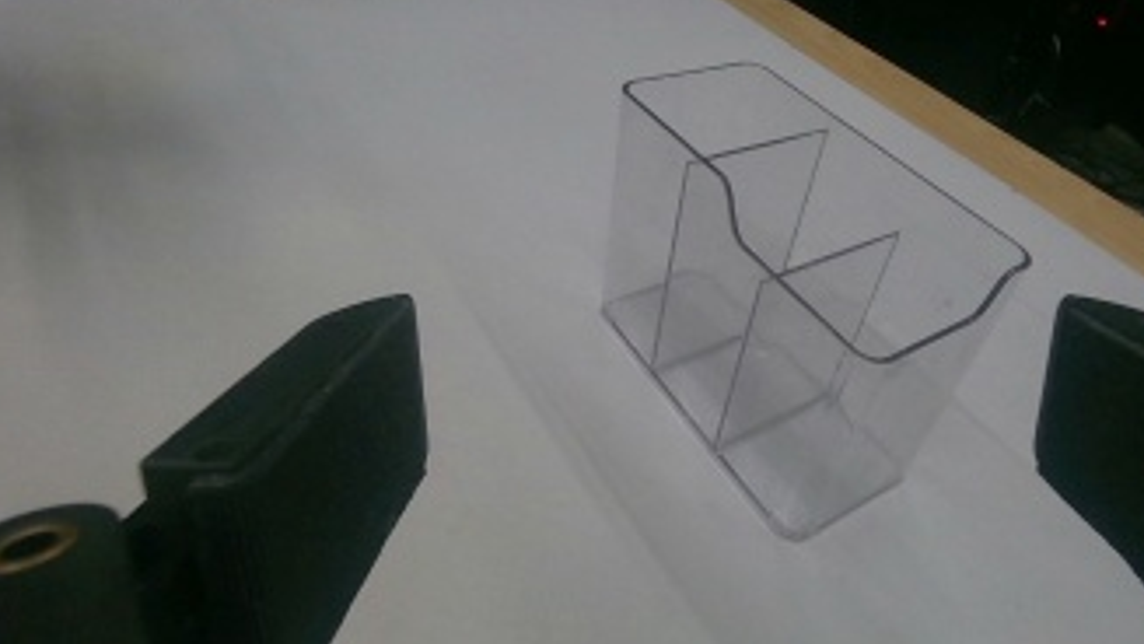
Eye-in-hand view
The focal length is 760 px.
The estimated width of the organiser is 133 mm.
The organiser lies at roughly 228 mm from the camera.
